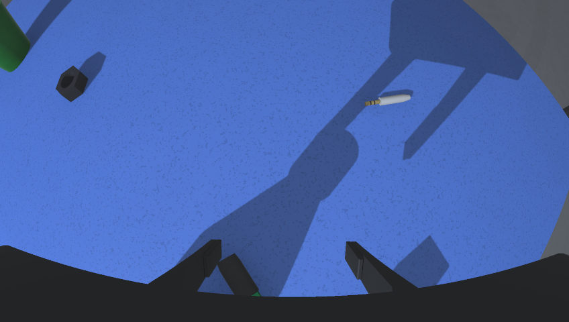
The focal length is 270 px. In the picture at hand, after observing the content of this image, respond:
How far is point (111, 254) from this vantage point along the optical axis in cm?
18.7

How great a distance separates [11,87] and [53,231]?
0.247 m

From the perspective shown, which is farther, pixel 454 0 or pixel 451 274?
pixel 454 0

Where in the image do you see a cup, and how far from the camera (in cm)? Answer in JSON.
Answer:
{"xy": [11, 41], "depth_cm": 21.7}

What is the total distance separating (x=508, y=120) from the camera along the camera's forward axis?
218mm

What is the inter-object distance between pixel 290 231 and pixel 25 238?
281mm

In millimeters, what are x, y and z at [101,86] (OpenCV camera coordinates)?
(-189, -77, 231)

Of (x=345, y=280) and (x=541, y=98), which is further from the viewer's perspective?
(x=541, y=98)

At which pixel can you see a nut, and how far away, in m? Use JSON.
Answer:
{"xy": [75, 86], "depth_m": 0.215}

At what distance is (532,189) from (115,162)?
1.329 feet

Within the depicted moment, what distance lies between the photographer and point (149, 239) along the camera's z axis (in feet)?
0.629

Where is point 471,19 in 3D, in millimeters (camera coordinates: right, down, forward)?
(236, -179, 256)

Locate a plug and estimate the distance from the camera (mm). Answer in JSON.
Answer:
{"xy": [237, 276], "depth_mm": 173}

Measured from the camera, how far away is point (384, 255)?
7.39 inches

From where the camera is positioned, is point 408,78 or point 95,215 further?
point 408,78

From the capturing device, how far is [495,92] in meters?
0.227

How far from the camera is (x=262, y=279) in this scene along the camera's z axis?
18.4 cm

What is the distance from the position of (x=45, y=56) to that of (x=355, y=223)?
1.399ft

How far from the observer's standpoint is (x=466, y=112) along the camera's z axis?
8.66 inches

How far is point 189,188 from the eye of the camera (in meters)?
0.203
